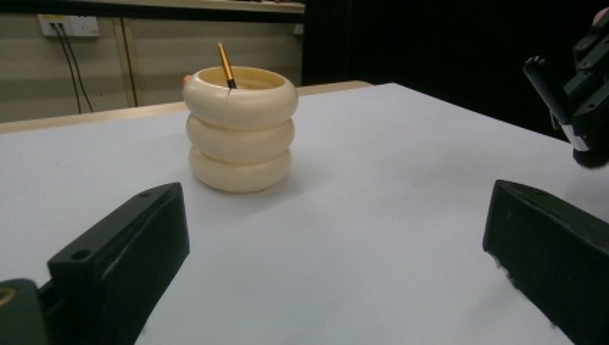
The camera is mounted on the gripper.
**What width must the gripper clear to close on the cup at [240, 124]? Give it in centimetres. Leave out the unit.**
9.5

